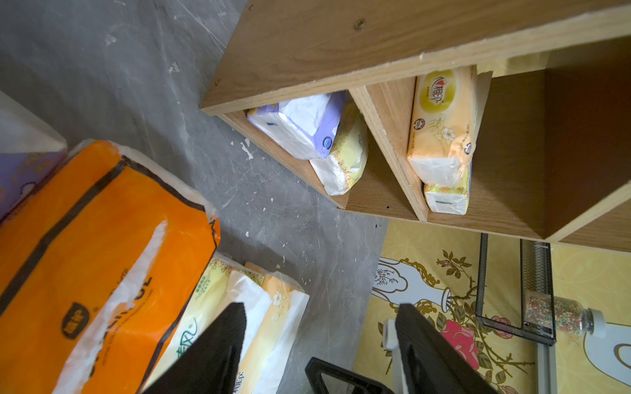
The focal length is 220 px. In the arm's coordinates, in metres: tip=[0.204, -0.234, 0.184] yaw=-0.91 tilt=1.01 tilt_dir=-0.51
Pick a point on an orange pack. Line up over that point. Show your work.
Orange pack: at (75, 235)
Where the gripper would land: (194, 257)
Gap right in the image ≈ -0.054 m
Gap up in the image ≈ 0.029 m
Image right, in the arm's axes = (cos(yaw), sin(yaw)) = (cos(-0.91), sin(-0.91)) = (0.614, -0.790)
Image up, in the arm's axes = (-sin(yaw), cos(yaw)) = (0.790, 0.614)
Move = gap right × image right + gap up × image up = -0.054 × (0.614, -0.790) + 0.029 × (0.790, 0.614) = (-0.010, 0.060) m
Target = tip + move = (0.204, -0.234) + (-0.010, 0.060) = (0.194, -0.174) m
Distance to move = √((-0.010)² + 0.060²) = 0.061 m
Lined up before moving (within 0.02 m)? 0.061 ≥ 0.02, so no
